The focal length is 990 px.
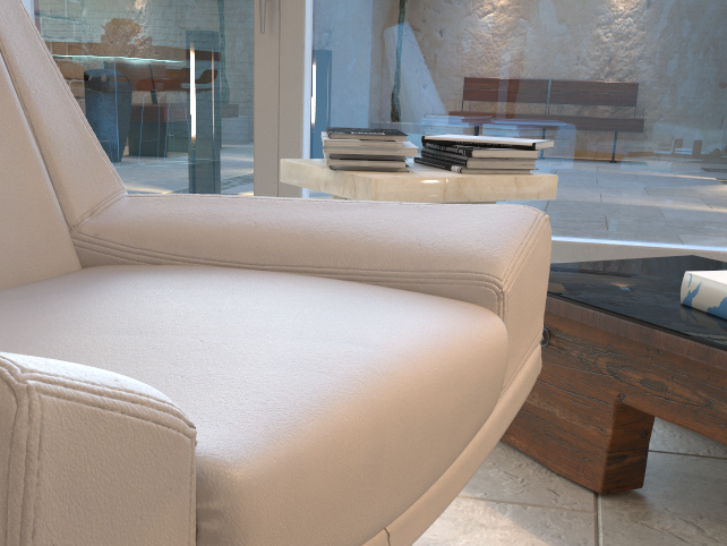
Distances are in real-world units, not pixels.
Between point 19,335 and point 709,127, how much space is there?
104 inches

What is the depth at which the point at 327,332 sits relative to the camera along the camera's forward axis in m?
1.05

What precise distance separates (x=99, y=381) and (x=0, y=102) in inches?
34.7

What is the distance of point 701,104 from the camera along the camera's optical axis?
126 inches

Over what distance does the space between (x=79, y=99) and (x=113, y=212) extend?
2.28m

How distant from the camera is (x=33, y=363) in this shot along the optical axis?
600mm

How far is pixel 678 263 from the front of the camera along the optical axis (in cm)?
216

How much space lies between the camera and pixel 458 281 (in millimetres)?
1275

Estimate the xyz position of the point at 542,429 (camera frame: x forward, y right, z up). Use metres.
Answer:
(1.86, 0.34, -0.30)

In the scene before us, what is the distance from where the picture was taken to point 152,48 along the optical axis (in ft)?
11.6

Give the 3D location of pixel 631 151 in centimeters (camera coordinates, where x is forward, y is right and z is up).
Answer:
(326, 85, 38)

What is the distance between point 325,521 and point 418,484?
0.21m

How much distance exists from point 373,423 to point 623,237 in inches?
99.8

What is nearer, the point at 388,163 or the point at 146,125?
the point at 388,163

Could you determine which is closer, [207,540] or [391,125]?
[207,540]

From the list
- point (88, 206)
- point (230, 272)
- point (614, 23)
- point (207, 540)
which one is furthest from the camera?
point (614, 23)

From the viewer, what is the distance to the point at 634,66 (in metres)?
3.22

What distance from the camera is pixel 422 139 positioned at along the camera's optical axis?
2470 mm

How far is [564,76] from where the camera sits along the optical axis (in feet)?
10.7

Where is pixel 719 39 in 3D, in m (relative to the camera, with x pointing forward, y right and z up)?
(3.15, 1.07, 0.69)

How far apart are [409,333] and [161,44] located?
267 centimetres

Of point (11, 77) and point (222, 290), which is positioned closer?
point (222, 290)

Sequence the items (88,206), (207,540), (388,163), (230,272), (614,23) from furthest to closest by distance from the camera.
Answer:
(614,23)
(388,163)
(88,206)
(230,272)
(207,540)
